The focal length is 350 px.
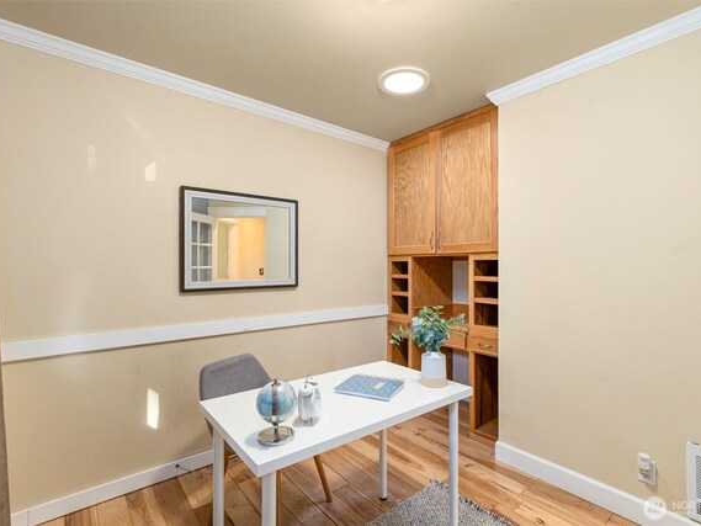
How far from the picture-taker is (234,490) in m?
2.05

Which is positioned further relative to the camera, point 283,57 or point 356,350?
point 356,350

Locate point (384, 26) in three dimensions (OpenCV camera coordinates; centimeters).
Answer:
(17, -113, 167)

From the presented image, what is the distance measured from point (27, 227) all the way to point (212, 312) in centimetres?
101

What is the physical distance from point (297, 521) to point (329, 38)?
8.07 ft

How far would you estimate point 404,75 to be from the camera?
6.50 ft

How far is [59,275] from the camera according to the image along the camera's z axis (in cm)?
186

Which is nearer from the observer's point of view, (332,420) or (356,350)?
(332,420)

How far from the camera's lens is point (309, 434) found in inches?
48.6

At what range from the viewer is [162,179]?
2.15 m

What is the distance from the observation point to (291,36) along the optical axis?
1766 millimetres

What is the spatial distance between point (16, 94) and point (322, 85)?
156cm

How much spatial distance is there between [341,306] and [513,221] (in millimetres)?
1496

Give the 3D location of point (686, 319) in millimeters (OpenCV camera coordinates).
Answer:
(1591, 267, 1596)

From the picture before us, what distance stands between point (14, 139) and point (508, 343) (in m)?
2.97

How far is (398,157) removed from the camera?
320 cm

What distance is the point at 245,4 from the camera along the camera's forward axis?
1.56 m

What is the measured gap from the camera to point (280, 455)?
1.09m

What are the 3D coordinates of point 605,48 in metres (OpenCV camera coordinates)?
(1.35, -1.14, 1.80)

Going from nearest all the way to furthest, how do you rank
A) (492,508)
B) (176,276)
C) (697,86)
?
(697,86), (492,508), (176,276)

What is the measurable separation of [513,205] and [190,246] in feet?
6.88

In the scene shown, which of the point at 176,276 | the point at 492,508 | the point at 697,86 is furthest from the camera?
the point at 176,276

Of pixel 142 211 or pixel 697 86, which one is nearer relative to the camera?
pixel 697 86
